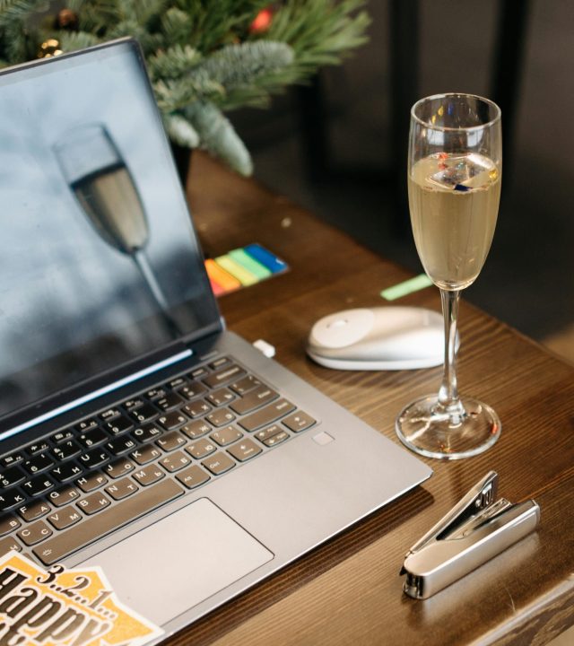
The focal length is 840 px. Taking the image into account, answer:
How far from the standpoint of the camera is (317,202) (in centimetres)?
245

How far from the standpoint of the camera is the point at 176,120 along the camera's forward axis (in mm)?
813

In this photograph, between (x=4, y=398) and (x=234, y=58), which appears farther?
(x=234, y=58)

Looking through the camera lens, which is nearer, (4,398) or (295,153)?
(4,398)

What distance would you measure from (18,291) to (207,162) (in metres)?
0.50

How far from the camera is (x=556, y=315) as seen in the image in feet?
6.29

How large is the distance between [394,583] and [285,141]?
88.6 inches

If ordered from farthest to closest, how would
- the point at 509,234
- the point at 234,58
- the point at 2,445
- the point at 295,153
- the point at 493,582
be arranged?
the point at 295,153
the point at 509,234
the point at 234,58
the point at 2,445
the point at 493,582

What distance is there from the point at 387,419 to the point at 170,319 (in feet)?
0.67

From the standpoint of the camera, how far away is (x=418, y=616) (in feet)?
1.66

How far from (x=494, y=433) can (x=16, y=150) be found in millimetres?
424

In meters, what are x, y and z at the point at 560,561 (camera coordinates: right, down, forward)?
(0.17, 0.15, 0.53)

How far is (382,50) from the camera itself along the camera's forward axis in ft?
8.38

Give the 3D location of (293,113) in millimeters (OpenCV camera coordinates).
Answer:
(21, -667, 2680)

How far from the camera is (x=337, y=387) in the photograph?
0.71 meters

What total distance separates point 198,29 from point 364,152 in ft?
5.82

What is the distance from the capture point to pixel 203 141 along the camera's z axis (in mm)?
865

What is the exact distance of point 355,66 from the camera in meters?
2.60

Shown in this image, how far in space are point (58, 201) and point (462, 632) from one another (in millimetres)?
431

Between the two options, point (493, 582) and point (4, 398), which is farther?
point (4, 398)

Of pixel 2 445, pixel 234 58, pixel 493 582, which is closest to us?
pixel 493 582

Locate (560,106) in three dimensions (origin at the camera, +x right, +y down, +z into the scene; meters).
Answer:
(0.72, -0.57, 2.23)

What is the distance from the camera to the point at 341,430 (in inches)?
24.8
